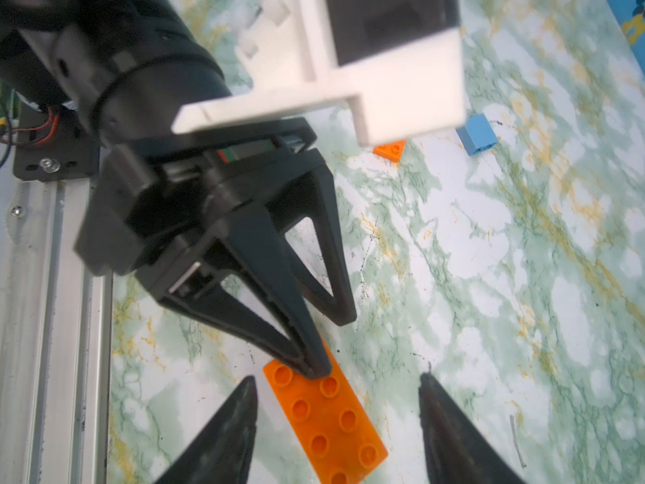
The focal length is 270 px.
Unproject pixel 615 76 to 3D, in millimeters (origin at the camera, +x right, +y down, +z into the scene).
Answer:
(433, -228, 378)

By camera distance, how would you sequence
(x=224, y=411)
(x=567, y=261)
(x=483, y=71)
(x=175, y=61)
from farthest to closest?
(x=483, y=71), (x=567, y=261), (x=175, y=61), (x=224, y=411)

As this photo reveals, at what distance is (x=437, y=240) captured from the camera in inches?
11.55

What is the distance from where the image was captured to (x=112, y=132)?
108mm

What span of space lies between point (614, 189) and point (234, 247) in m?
0.471

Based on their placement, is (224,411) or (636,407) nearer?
(224,411)

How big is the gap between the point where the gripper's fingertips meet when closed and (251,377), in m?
0.033

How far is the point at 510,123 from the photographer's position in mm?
339

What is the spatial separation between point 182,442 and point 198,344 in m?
0.073

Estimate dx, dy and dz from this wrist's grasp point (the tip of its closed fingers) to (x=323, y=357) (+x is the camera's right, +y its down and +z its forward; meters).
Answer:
(-0.008, -0.003, 0.022)

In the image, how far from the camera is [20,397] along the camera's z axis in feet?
0.765

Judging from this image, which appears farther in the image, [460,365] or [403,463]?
[460,365]

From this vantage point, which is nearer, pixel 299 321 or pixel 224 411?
pixel 224 411

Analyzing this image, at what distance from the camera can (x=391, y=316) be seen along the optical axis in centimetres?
27.1

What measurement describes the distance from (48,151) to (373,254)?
340mm

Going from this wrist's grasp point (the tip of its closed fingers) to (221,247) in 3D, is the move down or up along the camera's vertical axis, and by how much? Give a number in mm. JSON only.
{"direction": "up", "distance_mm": 47}

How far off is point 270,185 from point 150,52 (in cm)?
6.5

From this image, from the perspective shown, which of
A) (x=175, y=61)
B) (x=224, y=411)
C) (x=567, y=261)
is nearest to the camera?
(x=224, y=411)

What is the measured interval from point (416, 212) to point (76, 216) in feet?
1.136

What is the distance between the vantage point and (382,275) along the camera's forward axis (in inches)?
11.01

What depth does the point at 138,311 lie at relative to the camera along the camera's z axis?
0.255m

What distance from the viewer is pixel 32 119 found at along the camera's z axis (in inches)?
11.01

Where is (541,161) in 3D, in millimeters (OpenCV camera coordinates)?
(276, -94, 329)

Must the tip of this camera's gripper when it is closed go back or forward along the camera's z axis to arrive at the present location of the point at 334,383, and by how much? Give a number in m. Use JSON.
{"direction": "forward", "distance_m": 0.031}

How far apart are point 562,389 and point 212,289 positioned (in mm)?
348

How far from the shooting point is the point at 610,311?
29.1 centimetres

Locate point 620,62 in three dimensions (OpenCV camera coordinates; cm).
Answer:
(45.0, -25.4, 38.6)
